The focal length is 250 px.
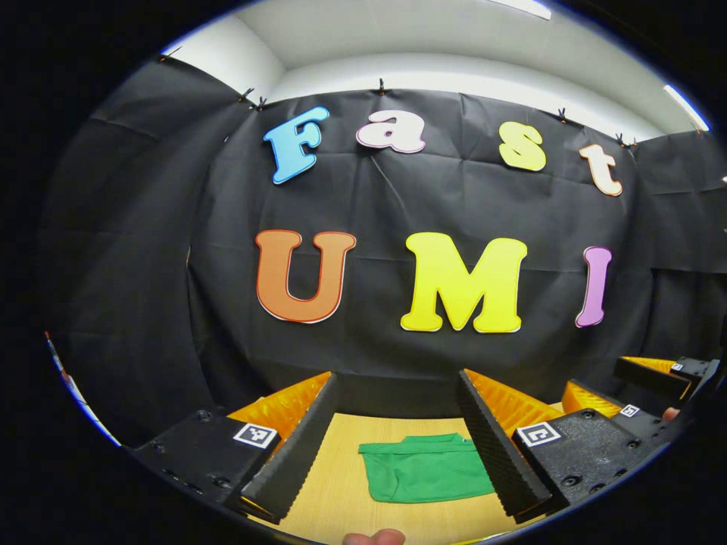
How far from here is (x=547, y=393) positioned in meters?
0.494

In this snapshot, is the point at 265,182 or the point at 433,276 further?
the point at 265,182

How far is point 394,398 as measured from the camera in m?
0.589

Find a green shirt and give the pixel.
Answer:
[426, 469]

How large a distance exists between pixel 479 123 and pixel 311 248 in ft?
2.433

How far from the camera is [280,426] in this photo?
7.8cm

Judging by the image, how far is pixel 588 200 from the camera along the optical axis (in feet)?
1.635

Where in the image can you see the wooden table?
(343, 491)

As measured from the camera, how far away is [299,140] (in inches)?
28.26

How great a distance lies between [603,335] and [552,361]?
9.00 inches

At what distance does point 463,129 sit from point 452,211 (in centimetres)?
37.1

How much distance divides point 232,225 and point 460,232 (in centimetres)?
67.2

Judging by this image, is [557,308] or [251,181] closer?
[557,308]

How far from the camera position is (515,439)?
0.051 m

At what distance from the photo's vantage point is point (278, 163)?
0.722 metres

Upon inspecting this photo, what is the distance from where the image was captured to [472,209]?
598 millimetres

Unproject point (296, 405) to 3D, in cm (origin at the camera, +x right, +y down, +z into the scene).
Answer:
(-3.6, 7.3, 10.0)

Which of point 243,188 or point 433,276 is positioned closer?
point 433,276

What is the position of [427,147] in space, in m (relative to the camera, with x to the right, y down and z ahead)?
(0.184, -0.448, 0.651)
